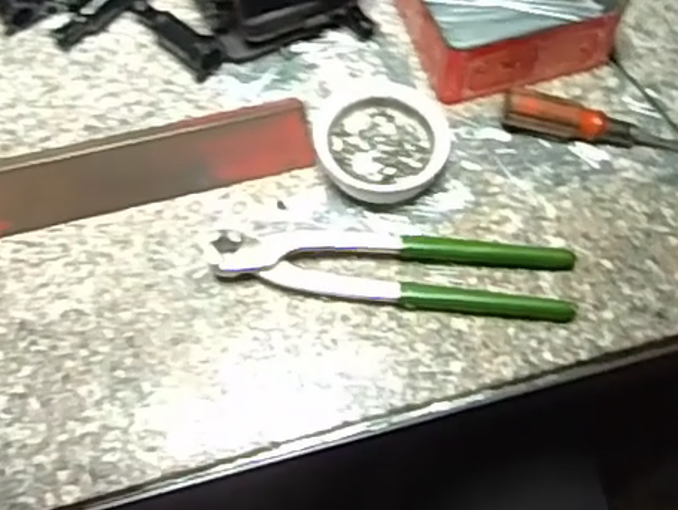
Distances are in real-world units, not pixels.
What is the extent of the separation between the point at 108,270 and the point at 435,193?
0.630 feet

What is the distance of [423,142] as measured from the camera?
51.2cm

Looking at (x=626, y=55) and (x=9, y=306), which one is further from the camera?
(x=626, y=55)

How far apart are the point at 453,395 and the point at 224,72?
0.246 m

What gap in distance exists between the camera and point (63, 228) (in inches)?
19.43

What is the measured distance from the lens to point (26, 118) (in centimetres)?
52.9

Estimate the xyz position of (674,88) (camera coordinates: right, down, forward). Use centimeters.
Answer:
(21.5, -10.5, 55.4)

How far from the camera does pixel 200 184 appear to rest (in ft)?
1.605

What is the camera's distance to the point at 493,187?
515mm

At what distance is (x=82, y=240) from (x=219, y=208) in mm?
78

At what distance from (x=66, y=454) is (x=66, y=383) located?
1.48 inches

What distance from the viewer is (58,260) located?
0.485 m

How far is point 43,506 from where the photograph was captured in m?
0.421

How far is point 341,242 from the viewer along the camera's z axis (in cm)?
48.2

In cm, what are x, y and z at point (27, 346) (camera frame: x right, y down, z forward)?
(-16.4, 5.0, 46.0)

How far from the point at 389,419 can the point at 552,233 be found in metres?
0.149

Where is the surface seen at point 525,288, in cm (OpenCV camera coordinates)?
(10.6, 2.0, 48.3)

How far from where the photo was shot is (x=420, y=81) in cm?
55.0

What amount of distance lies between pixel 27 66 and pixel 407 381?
1.002 feet
